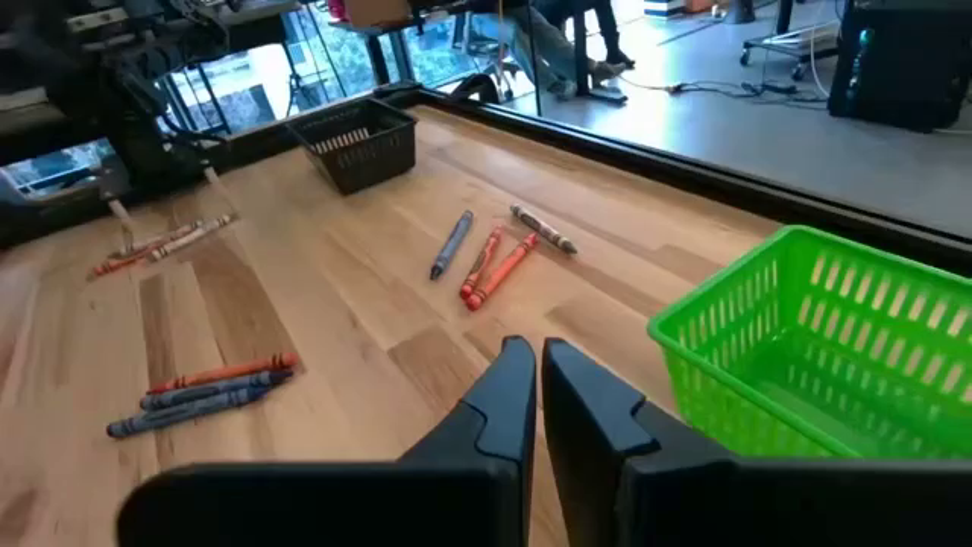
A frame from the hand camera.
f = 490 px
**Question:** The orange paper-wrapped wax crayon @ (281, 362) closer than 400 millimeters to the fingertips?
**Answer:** Yes.

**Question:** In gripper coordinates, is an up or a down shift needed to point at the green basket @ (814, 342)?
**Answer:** Down.

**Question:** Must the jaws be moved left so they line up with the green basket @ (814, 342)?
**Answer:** No.

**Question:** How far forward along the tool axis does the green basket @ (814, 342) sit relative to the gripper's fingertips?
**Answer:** 128 millimeters.

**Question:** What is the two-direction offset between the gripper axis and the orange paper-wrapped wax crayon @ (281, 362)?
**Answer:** 144 millimeters to the left, 104 millimeters down.

